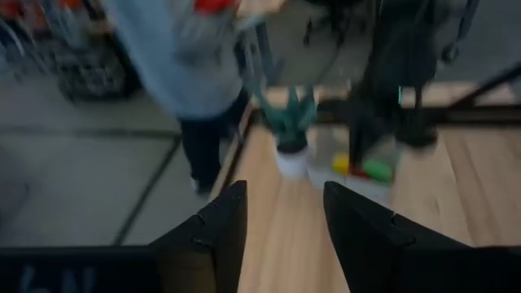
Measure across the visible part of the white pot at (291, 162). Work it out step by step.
Actual span ≈ 7.4 cm
Opposite edges: (278, 163), (307, 162)
Span in the image = √((307 − 278)² + (163 − 162)²) = 29 px
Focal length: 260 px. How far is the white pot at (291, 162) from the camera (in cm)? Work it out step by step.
Distance from the camera = focal length × actual span ÷ span in the image = 260 × 7.4 ÷ 29 = 66.3 cm
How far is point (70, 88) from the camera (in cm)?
313.3
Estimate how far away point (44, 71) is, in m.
4.17
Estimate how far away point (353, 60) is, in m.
2.72
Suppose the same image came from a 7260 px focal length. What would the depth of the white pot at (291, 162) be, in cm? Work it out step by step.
Distance from the camera = focal length × actual span ÷ span in the image = 7260 × 7.4 ÷ 29 = 1852.6 cm
